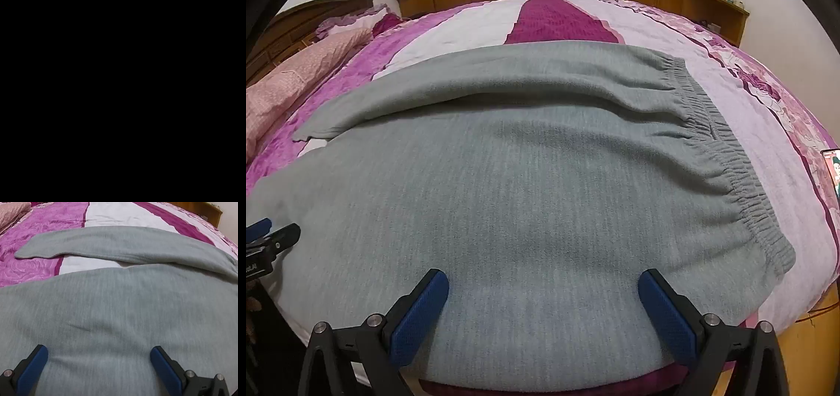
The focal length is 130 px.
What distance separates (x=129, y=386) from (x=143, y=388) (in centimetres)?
1.2

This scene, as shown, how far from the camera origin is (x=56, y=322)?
0.096 m

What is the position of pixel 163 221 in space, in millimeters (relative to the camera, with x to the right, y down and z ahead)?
(171, -279, 366)

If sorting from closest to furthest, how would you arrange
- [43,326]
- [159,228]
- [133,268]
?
[43,326], [133,268], [159,228]

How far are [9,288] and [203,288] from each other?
0.838 feet

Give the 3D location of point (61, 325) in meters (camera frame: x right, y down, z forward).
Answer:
(-0.049, 0.022, 0.096)

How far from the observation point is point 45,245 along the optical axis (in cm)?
20.0

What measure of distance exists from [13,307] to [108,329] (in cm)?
10.3

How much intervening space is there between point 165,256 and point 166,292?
2.68 inches

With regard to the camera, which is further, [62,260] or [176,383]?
[62,260]

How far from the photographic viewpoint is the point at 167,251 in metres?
0.207

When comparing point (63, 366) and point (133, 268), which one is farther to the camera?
point (133, 268)

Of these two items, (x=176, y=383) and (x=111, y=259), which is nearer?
(x=176, y=383)

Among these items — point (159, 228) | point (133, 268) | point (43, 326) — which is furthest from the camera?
point (159, 228)

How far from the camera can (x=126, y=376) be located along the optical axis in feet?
0.259

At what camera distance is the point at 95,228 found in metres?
0.265

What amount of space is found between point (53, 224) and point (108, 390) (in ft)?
1.477

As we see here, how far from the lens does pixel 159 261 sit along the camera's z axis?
16.8cm

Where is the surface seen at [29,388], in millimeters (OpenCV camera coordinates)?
(-57, 58, 50)

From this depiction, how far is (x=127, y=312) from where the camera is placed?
0.386ft

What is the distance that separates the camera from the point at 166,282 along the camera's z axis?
0.145 metres

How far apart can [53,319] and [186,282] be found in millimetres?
161

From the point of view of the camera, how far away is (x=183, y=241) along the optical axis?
255 millimetres
